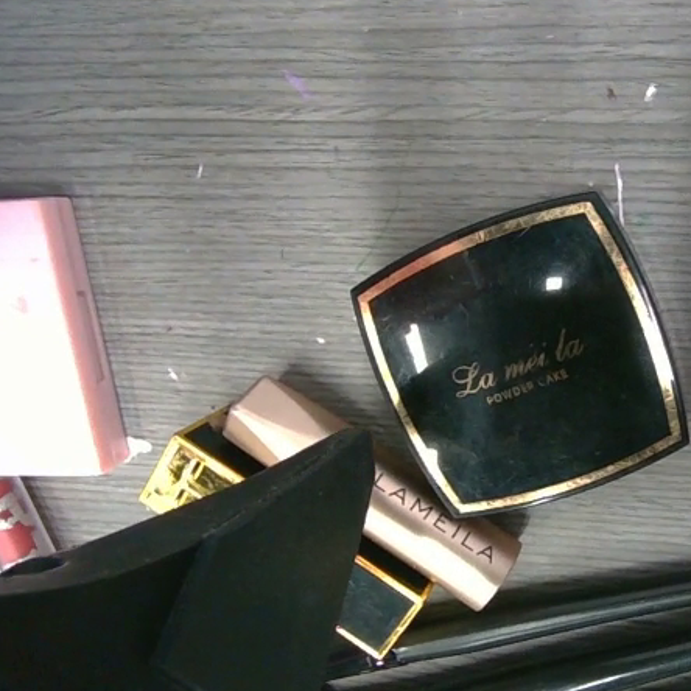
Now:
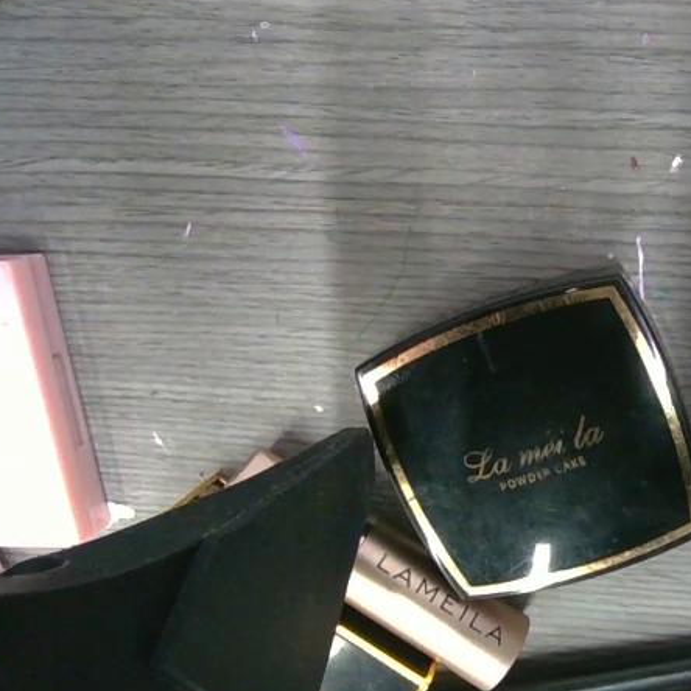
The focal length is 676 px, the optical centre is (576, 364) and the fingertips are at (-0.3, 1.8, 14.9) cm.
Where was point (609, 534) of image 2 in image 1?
[592, 448]
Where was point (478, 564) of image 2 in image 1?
[468, 480]
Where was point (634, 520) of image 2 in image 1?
[616, 433]
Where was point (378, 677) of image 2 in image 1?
[375, 594]
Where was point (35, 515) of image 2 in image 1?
[60, 447]
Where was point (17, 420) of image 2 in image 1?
[45, 354]
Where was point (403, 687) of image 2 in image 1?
[399, 603]
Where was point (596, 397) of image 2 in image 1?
[575, 310]
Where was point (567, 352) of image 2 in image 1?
[546, 267]
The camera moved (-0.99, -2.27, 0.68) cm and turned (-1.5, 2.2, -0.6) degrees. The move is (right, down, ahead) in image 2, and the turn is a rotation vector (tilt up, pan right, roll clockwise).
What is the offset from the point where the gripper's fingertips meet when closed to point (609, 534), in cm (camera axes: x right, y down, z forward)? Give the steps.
Same point in image 1: (592, 448)
Lens distortion: small
Corrected for the turn = (592, 448) rotated by (1.5, -2.2, 0.6) degrees = (565, 430)
Disparity in y = 430 - 534 = -104 px
Pixels from centre = 430 - 364 = 66 px
Depth = (focal length × move down - pixels from centre × move ahead) / disparity = (676 × (-2.27) - 66 × 0.68) / (-104) = (-1534.52 - 44.88) / (-104) = -1579.4 / (-104) = 15.2 cm
Right of the camera = (x - centre x) × depth / focal length = (609 - 576) × 15.2 / 676 = 0.7 cm
Down from the camera = (y - centre y) × depth / focal length = (534 - 364) × 15.2 / 676 = 3.8 cm
From the fingertips = (right, down, depth) - fingertips = (0.7, 3.8, 15.2) - (-0.3, 1.8, 14.9) = (1.0, 2.0, 0.3) cm
Would closing now pinch that exact spot? maybe
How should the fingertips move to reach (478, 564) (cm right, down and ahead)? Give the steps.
Same point in image 1: (468, 480)
Lens distortion: small
Corrected for the turn = (468, 480) rotated by (1.5, -2.2, 0.6) degrees = (441, 461)
Disparity in y = 461 - 564 = -103 px
Pixels from centre = 461 - 364 = 97 px
Depth = (focal length × move down - pixels from centre × move ahead) / disparity = (676 × (-2.27) - 97 × 0.68) / (-103) = (-1534.52 - 65.96) / (-103) = -1600.48 / (-103) = 15.5 cm
Right of the camera = (x - centre x) × depth / focal length = (478 - 576) × 15.5 / 676 = -2.2 cm
Down from the camera = (y - centre y) × depth / focal length = (564 - 364) × 15.5 / 676 = 4.6 cm
From the fingertips = (right, down, depth) - fingertips = (-2.2, 4.6, 15.5) - (-0.3, 1.8, 14.9) = (-1.9, 2.8, 0.6) cm
Would closing now pinch that exact spot? no
